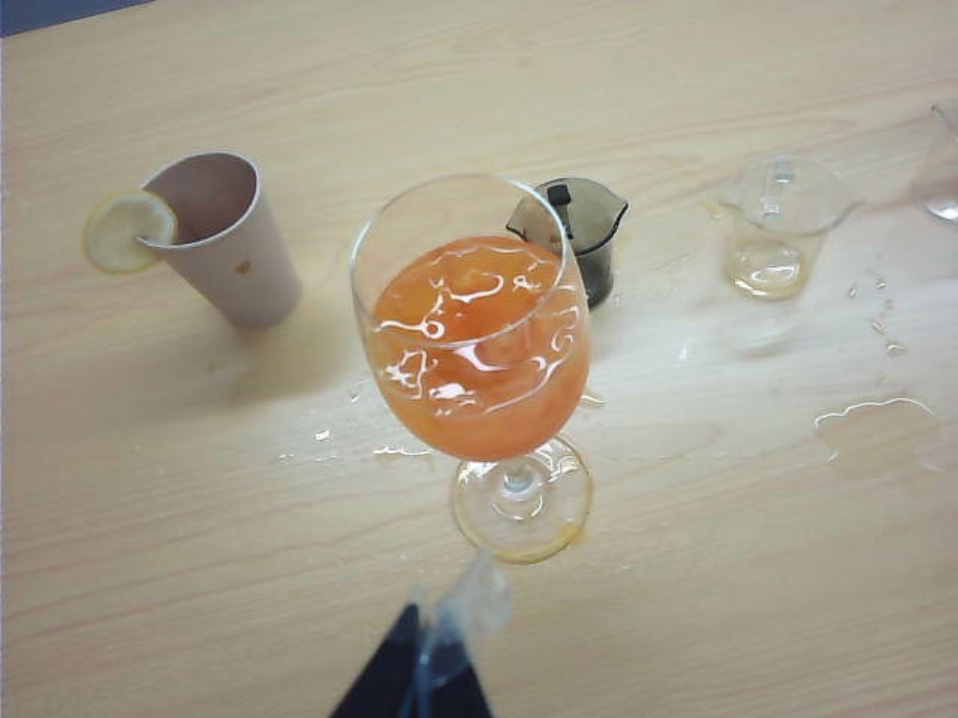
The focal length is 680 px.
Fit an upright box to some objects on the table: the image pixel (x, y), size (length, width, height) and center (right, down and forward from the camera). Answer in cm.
- wine glass: [472, 310], [7.5, 7.1, 19.2], [1.0, 2.4, 28.6] cm

